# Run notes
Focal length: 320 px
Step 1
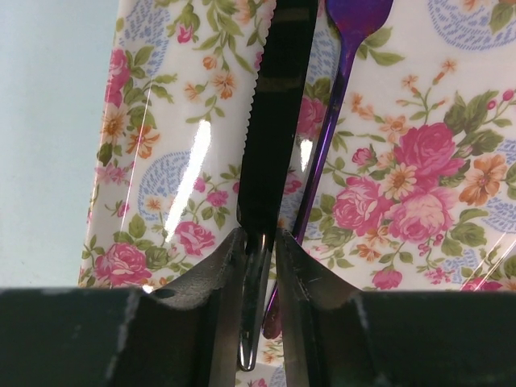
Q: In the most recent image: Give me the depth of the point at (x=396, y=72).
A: about 12.2 cm
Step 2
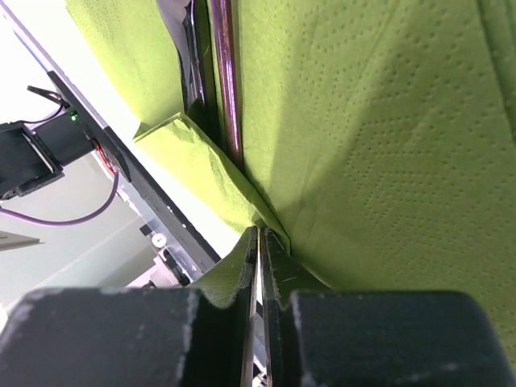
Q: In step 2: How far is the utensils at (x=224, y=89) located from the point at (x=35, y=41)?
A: about 50.7 cm
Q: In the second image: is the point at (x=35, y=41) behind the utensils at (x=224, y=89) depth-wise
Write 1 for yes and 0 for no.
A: 1
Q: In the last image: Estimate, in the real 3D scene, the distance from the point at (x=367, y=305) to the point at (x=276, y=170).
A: about 7.8 cm
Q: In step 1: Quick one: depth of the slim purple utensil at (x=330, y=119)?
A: about 12.7 cm
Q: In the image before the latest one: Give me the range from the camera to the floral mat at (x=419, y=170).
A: about 13.9 cm
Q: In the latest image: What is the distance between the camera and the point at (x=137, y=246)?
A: about 200.1 cm
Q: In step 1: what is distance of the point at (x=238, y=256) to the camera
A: about 11.1 cm
